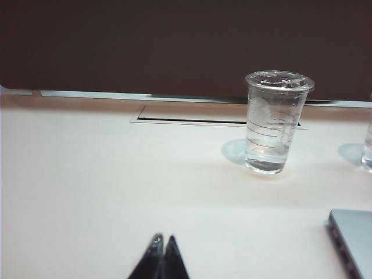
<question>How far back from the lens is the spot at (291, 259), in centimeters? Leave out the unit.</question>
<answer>28.7</answer>
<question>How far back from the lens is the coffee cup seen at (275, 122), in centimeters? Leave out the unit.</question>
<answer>38.0</answer>
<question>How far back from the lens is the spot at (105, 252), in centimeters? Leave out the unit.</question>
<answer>29.1</answer>
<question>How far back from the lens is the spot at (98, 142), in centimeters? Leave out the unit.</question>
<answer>52.1</answer>
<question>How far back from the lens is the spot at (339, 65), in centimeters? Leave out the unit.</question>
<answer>65.2</answer>
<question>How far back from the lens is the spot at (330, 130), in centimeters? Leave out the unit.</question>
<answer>59.9</answer>
